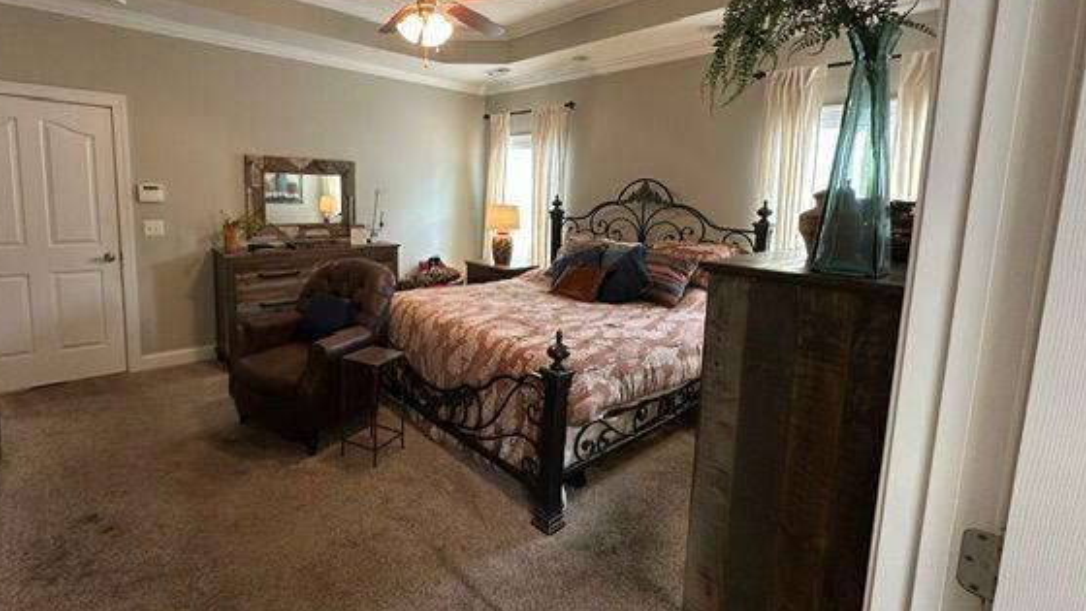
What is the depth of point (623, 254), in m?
3.886
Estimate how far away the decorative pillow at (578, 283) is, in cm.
381.2
